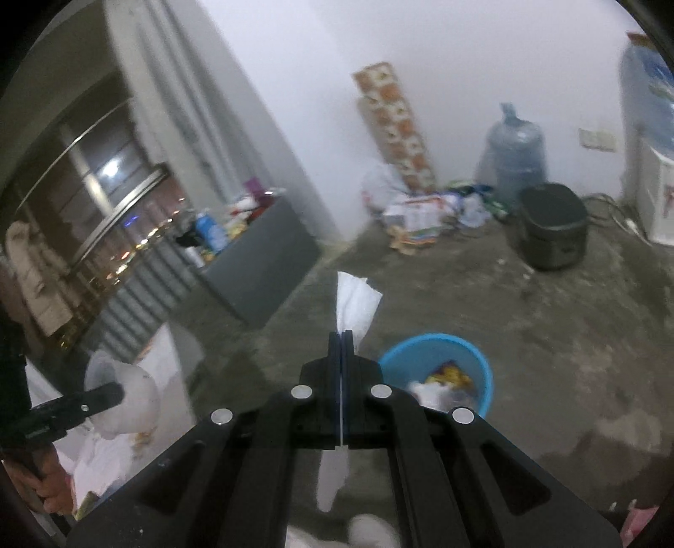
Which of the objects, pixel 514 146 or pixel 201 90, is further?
pixel 201 90

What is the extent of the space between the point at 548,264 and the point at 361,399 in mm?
880

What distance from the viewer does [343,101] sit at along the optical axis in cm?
116.5

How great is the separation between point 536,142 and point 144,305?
296.6 cm

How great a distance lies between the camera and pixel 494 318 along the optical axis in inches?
26.82

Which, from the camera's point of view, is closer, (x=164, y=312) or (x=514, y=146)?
(x=514, y=146)

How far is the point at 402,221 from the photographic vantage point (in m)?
1.139

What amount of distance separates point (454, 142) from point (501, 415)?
1.184 m

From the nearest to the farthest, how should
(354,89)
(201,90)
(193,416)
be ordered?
1. (193,416)
2. (201,90)
3. (354,89)

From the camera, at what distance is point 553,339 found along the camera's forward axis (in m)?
0.529

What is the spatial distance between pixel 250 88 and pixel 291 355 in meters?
1.176

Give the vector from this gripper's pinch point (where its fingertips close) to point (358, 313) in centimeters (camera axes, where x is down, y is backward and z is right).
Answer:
(-1.9, -0.4, 0.6)

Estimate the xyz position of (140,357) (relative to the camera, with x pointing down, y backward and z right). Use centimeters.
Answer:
(19.2, -47.1, -49.9)

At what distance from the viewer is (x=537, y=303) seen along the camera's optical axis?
2.070ft

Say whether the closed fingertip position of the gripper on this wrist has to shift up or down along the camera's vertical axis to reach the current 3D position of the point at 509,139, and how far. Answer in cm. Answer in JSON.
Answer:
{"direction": "up", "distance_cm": 56.6}

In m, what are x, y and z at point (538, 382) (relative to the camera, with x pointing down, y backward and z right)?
(0.259, -0.480, 0.487)

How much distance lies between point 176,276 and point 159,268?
0.192 meters

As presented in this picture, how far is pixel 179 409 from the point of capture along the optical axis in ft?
0.980

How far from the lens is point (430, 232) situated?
1.038 metres

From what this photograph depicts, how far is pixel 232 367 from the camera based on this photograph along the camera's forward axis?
1.048 metres

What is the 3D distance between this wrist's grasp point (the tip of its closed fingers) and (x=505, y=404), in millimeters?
597

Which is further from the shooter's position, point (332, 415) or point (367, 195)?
point (367, 195)

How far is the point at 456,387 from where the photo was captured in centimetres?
50.3

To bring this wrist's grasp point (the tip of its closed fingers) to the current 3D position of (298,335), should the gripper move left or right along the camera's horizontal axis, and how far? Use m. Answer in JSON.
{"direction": "left", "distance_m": 0.184}

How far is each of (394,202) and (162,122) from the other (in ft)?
4.260

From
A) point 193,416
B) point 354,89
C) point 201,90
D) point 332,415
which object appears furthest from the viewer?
point 354,89

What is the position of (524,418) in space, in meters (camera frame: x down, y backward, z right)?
(0.328, -0.439, 0.425)
